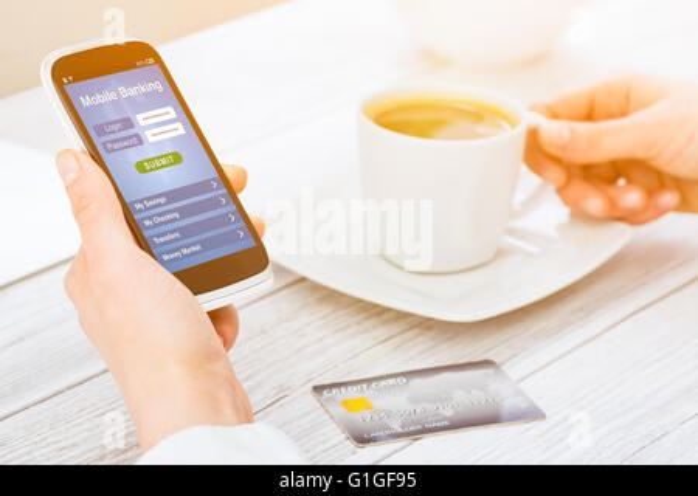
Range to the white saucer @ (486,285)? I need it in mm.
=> Close to 597mm.
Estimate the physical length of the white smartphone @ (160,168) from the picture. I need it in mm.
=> Estimated 122mm.
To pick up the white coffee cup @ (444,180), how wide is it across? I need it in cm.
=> About 8.2cm, judging by the image.
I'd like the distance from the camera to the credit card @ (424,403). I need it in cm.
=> Close to 53.7cm.
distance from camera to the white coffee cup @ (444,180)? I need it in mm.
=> Estimated at 578mm.
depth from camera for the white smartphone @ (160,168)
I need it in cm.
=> Somewhere near 54.8cm.
